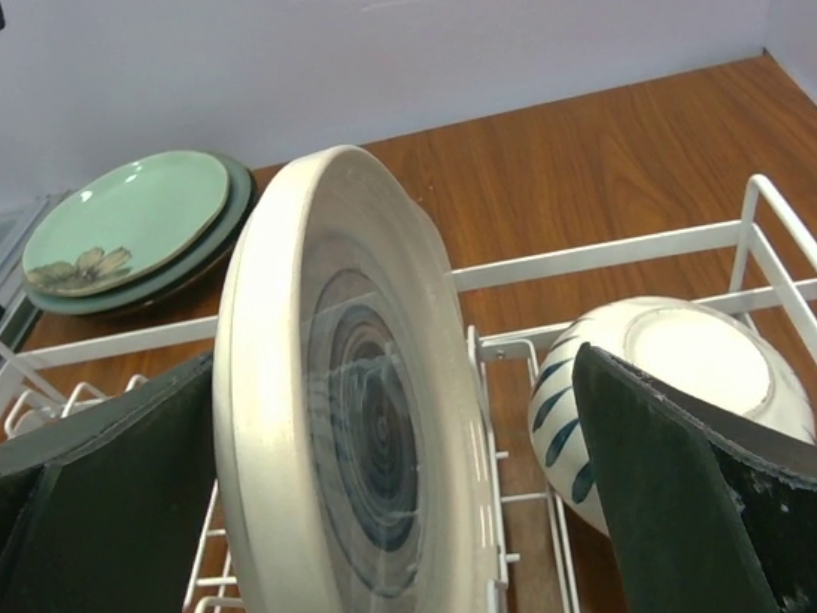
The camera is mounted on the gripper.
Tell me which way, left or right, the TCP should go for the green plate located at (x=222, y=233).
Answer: Looks like left.
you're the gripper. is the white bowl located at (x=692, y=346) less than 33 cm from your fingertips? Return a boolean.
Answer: True
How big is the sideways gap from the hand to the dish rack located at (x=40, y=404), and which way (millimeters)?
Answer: About 218 mm to the left, I think.
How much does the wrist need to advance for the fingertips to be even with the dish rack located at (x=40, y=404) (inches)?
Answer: About 3.4 in.
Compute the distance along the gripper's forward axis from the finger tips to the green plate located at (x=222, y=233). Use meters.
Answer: It's 0.271 m.
